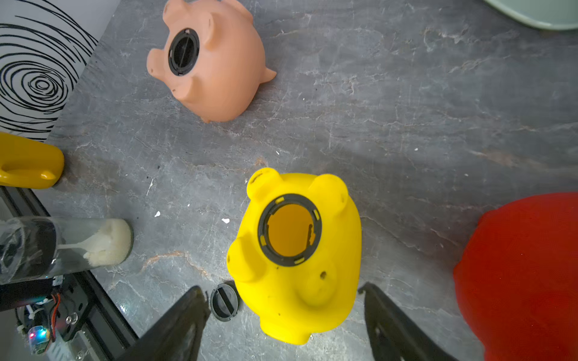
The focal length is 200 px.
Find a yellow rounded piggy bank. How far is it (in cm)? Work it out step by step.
Position in the image: (293, 256)
Opposite edges: (228, 250), (359, 264)
Apparent span = sqrt((359 - 228)^2 + (264 - 250)^2) = 132 px
Physical span ≈ 8.8 cm
Distance from the camera = focal length * physical span / apparent span = 200 * 8.8 / 132 = 13.3 cm
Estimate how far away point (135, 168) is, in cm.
32.9
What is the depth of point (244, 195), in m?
0.258
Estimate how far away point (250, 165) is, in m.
0.263
